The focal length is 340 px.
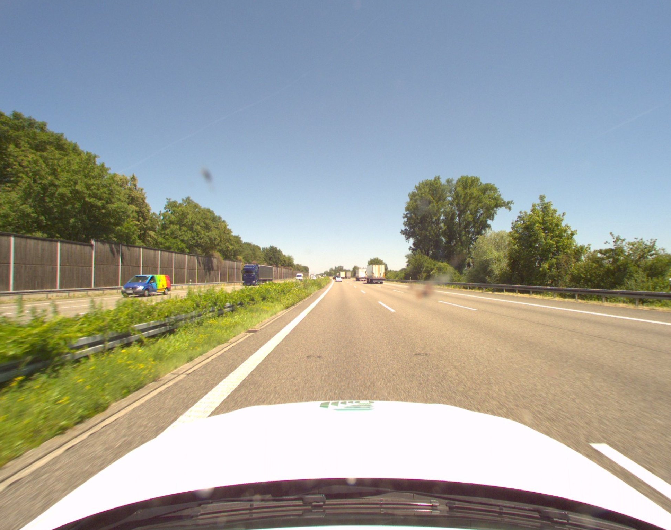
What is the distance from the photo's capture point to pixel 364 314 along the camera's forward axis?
1374 cm

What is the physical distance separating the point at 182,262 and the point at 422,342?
51.2 m

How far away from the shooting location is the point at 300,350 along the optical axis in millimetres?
7168

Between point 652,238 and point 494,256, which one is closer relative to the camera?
point 652,238

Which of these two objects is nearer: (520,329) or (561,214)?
(520,329)

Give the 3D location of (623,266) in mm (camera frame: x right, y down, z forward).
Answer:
(17410, 87, 19928)

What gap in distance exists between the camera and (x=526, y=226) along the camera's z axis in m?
28.0

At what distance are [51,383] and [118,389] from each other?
2.31 feet

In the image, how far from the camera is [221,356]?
6.72 metres

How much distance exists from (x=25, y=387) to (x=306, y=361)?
383cm

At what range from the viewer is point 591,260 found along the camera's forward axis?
22891mm

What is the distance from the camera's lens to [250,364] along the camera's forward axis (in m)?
5.99

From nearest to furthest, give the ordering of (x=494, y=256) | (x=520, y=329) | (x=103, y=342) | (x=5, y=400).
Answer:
(x=5, y=400) → (x=103, y=342) → (x=520, y=329) → (x=494, y=256)

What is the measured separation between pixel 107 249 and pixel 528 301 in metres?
38.6

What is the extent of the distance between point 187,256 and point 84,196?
23.0 meters

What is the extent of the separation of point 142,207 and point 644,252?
6595cm

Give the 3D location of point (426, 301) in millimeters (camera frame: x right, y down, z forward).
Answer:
(5587, 2234, 20426)

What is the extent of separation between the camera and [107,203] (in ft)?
116

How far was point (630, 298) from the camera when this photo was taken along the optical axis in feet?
59.2

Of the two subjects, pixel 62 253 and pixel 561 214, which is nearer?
pixel 561 214

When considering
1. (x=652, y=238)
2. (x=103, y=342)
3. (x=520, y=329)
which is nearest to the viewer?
(x=103, y=342)

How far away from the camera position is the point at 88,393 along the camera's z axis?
389cm

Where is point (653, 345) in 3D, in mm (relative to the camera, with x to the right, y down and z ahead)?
(6780, 1694, 6959)
